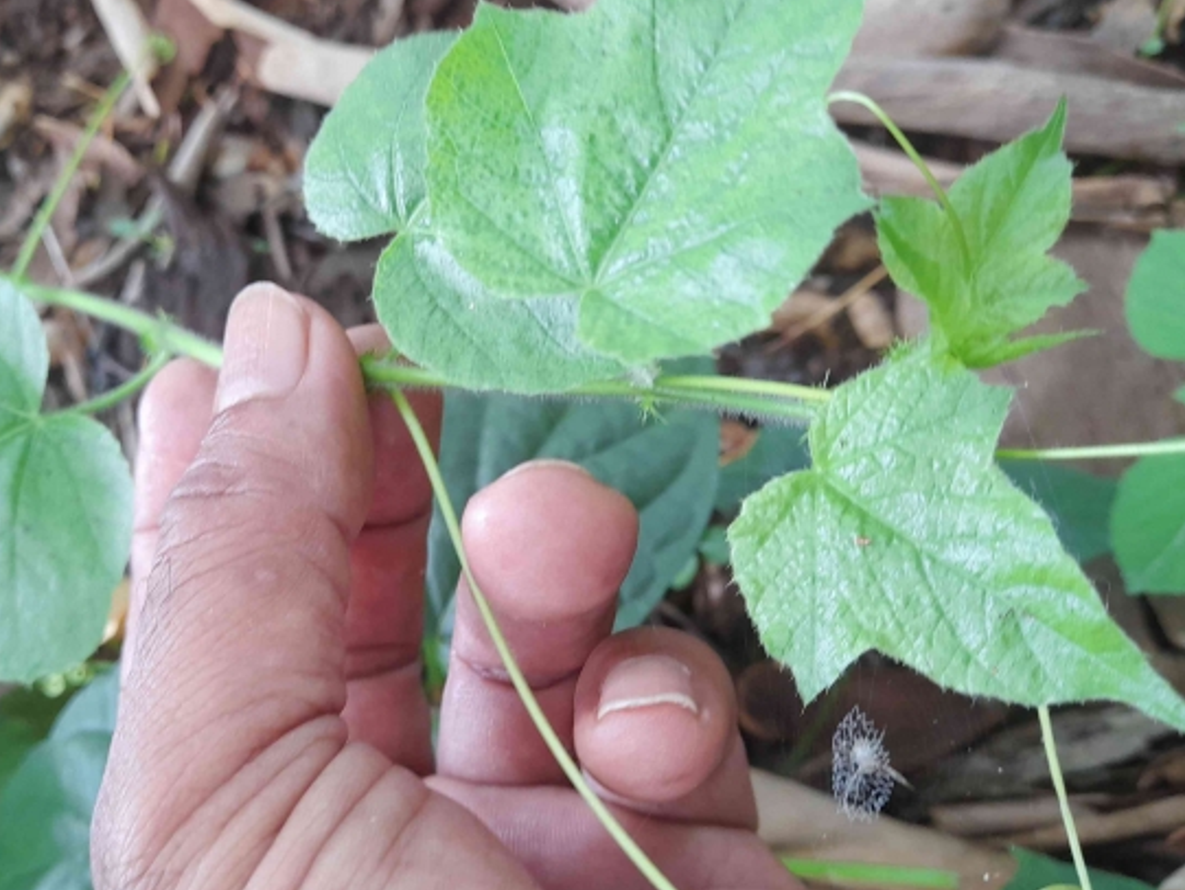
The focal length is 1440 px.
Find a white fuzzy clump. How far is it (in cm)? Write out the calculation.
Pixel: (861, 768)
Opposite edges: (855, 709), (868, 818)
Apparent size = sqrt((868 - 855)**2 + (818 - 709)**2) = 110 px
Real size ~ 1.6 cm
Distance = focal length * real size / apparent size = 1440 * 1.6 / 110 = 20.9 cm
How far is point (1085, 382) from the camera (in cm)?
26.4
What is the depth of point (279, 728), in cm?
16.2
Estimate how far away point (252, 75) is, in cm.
32.7
